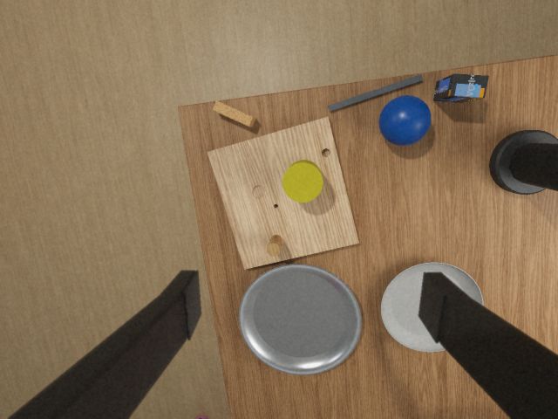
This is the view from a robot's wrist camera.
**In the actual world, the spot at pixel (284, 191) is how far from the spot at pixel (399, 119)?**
19.1 cm

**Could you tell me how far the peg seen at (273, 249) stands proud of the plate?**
4.3 cm

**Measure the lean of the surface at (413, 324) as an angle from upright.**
90°

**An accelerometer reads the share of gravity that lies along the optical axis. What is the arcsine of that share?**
76°

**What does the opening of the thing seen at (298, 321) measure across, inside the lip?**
19.8 cm

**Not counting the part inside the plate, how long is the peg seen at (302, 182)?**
5.5 cm

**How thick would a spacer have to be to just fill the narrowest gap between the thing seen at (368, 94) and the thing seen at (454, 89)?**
2.0 cm

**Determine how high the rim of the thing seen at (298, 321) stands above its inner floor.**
1.8 cm

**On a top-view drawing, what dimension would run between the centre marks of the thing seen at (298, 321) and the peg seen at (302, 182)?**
23.7 cm

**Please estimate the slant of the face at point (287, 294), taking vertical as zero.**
90°

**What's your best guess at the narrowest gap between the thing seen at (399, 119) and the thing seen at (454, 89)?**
2.1 cm

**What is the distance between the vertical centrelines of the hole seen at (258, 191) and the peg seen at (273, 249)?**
8.3 cm

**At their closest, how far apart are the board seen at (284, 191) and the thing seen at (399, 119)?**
6.5 cm

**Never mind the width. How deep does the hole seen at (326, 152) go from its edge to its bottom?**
0.8 cm

